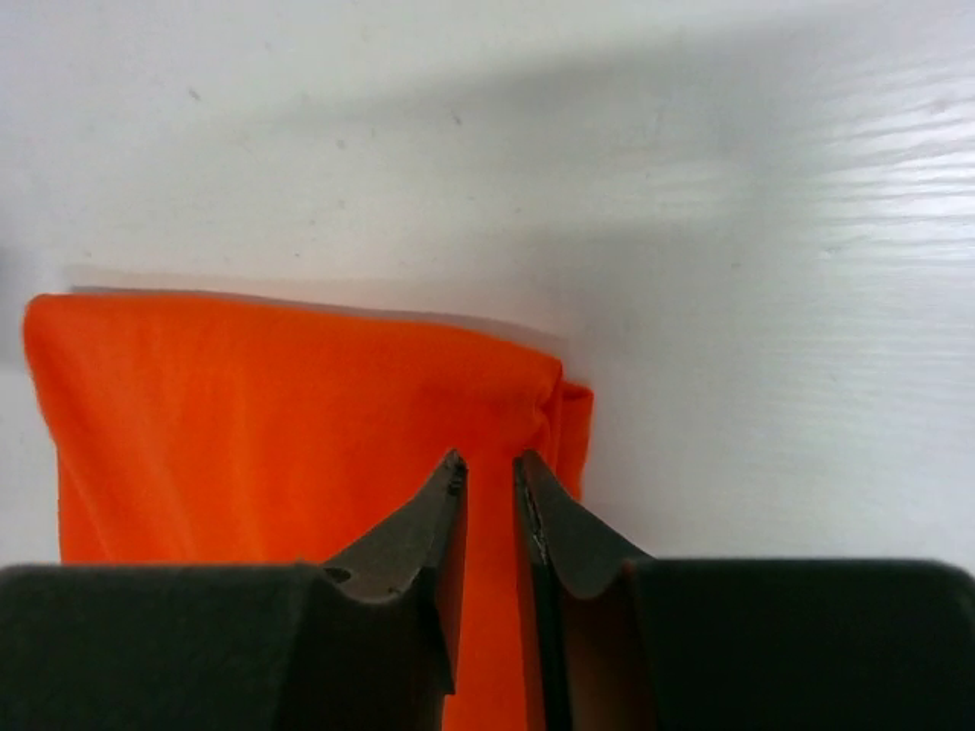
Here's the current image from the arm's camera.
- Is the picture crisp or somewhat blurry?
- It is somewhat blurry, with soft detail throughout.
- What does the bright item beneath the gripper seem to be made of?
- It seems to be made of soft fabric.
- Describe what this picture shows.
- A dark two-fingered gripper is positioned over a folded orange-red cloth lying on a white surface.
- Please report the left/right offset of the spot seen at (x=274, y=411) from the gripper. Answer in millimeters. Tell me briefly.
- 74 mm to the left, approximately.
